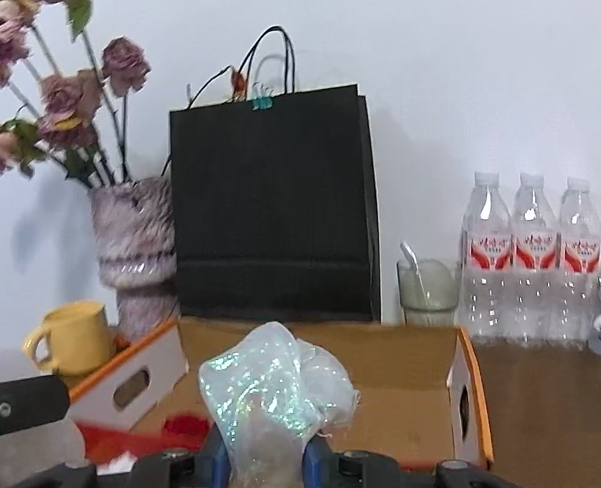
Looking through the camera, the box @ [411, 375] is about 458 millimetres away.
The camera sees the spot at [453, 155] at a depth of 575 millimetres.
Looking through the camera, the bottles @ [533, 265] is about 516 millimetres away.
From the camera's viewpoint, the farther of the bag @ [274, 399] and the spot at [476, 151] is the spot at [476, 151].
